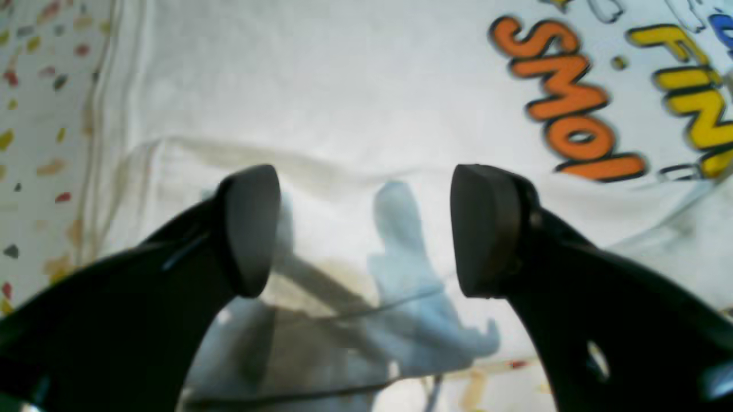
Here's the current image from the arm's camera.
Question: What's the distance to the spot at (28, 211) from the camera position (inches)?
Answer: Roughly 5.8 in

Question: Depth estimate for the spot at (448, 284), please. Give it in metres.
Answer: Roughly 0.160 m

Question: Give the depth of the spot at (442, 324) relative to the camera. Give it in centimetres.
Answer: Roughly 15.3 cm

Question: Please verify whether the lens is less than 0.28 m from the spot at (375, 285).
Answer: Yes

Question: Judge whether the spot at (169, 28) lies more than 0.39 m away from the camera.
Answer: No

